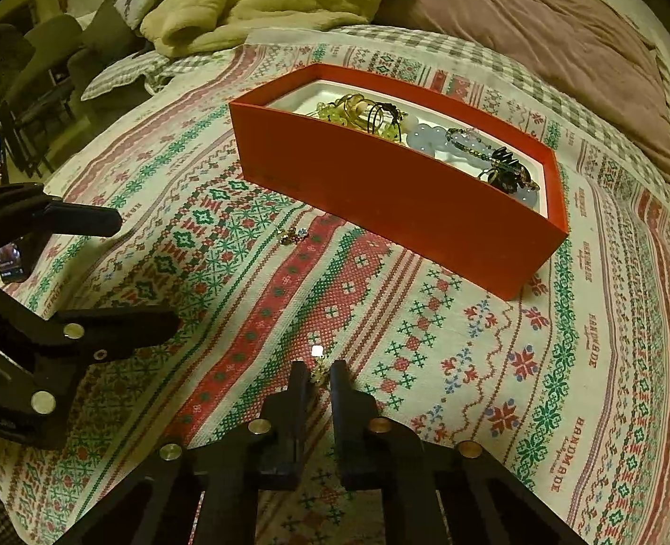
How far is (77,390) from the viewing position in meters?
0.091

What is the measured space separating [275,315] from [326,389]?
0.130ft

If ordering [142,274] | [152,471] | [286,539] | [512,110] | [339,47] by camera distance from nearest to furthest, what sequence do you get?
1. [152,471]
2. [286,539]
3. [142,274]
4. [512,110]
5. [339,47]

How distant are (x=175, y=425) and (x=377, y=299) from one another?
0.348ft

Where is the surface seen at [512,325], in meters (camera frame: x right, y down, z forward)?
(0.089, 0.025, 0.125)

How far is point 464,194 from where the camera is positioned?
11.0cm

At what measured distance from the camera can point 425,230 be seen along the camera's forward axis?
0.136m

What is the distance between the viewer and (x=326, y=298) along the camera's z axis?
134 millimetres

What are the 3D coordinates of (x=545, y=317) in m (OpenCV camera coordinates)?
(0.115, 0.022, 0.128)

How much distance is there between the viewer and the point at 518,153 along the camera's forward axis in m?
0.150

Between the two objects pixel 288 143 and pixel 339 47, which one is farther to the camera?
pixel 339 47

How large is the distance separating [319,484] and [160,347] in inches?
3.65

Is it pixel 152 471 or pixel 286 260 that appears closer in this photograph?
pixel 152 471

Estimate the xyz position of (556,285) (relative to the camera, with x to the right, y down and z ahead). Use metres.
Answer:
(0.139, 0.005, 0.144)

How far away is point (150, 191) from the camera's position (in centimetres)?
17.7

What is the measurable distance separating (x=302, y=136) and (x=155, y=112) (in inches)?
12.31

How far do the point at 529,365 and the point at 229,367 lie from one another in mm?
140

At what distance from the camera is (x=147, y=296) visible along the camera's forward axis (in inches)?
5.06

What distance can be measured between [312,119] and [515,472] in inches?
7.24

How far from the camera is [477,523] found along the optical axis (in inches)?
1.58

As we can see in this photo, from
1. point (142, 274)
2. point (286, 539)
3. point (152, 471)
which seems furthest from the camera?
point (142, 274)

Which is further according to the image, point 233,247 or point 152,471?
point 233,247

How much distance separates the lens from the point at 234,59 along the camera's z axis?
353 millimetres
